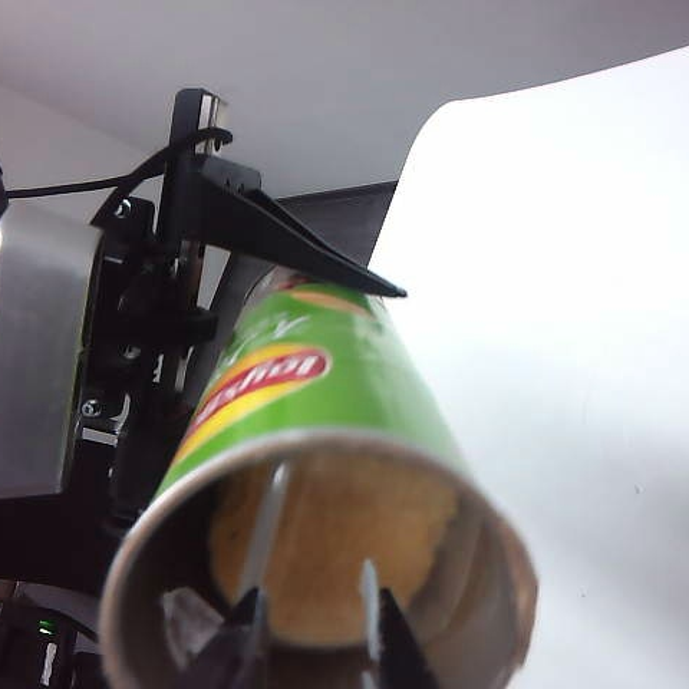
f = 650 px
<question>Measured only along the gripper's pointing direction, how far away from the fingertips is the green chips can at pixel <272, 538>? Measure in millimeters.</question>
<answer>30 millimeters.</answer>
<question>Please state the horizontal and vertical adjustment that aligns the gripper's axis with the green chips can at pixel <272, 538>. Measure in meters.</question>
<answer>Left by 0.013 meters, then down by 0.022 meters.</answer>
